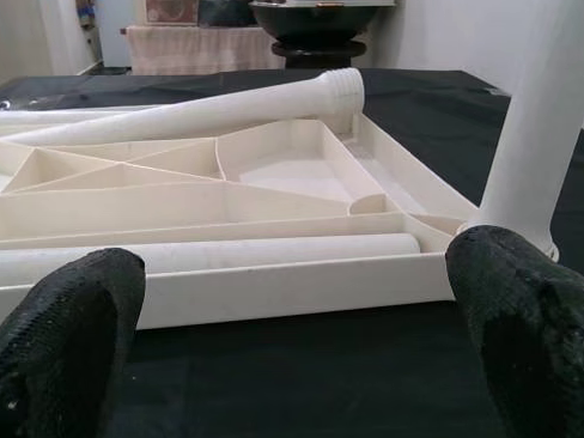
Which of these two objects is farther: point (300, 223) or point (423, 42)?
point (423, 42)

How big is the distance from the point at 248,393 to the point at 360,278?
91mm

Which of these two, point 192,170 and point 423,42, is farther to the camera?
point 423,42

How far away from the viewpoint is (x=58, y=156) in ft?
1.407

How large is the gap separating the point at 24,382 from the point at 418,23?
1.194 metres

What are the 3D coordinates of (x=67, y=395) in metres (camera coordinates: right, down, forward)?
(-0.031, 0.025, 0.067)

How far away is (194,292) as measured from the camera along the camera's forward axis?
26.8cm

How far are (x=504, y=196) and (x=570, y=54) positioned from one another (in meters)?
0.076

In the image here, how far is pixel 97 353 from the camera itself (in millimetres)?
76

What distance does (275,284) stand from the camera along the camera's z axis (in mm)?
277

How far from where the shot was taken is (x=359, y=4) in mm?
1217

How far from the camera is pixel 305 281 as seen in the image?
0.917ft

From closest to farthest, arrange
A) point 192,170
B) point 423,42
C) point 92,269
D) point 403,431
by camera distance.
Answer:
point 92,269 < point 403,431 < point 192,170 < point 423,42

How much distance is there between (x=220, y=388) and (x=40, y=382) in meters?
0.186

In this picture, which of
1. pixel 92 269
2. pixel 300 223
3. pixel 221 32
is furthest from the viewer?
pixel 221 32

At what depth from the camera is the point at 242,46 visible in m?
1.554

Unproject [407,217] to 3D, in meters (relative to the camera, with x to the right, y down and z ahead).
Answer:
(0.074, -0.001, 0.325)

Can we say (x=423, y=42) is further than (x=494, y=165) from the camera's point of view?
Yes

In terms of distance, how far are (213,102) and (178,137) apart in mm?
51

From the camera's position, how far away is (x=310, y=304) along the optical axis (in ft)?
0.933

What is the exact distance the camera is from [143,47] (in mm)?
1539

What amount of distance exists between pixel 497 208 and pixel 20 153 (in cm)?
40.9

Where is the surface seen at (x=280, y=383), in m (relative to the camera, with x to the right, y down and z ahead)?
(-0.006, 0.080, 0.242)
